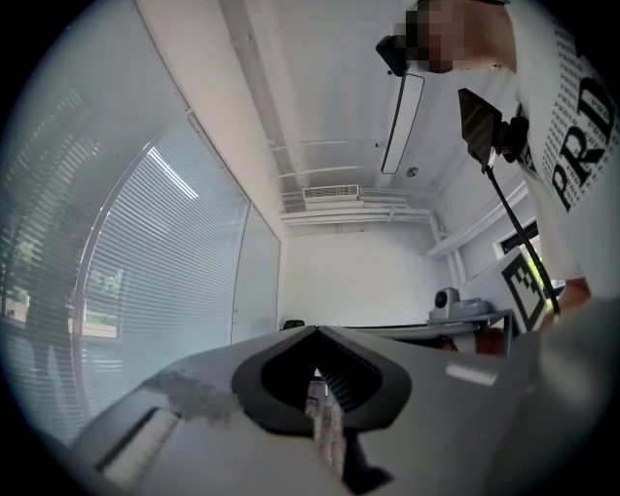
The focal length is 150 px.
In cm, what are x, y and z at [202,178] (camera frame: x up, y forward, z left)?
(53.1, 92.5, 82.0)

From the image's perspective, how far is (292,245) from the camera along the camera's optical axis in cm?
288.2

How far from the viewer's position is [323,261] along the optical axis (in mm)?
2696

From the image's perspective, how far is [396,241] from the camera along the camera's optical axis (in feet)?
8.884

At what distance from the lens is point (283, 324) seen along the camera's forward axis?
2.337m

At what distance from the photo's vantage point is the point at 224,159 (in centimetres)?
114.5

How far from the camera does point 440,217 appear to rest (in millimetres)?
2321

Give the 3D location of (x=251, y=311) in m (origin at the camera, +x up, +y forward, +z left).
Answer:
(-0.737, 1.569, 0.684)

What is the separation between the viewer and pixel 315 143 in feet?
6.480

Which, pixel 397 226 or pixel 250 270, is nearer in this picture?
pixel 250 270

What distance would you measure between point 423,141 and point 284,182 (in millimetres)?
2525

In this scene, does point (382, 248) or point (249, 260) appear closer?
point (249, 260)

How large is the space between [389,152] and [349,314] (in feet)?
8.054

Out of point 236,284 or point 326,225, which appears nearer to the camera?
point 236,284

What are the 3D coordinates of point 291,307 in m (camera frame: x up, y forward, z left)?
(-1.037, 2.436, 0.325)

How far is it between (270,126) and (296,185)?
1.177m

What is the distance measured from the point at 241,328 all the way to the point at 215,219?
1103 millimetres

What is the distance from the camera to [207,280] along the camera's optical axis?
98.1 cm

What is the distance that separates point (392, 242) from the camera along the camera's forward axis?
8.886 feet

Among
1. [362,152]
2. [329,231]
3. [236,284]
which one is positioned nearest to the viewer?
[236,284]

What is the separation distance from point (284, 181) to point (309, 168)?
1.801 feet

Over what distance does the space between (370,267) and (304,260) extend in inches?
48.89

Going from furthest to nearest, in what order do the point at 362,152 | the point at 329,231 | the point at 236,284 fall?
1. the point at 329,231
2. the point at 362,152
3. the point at 236,284
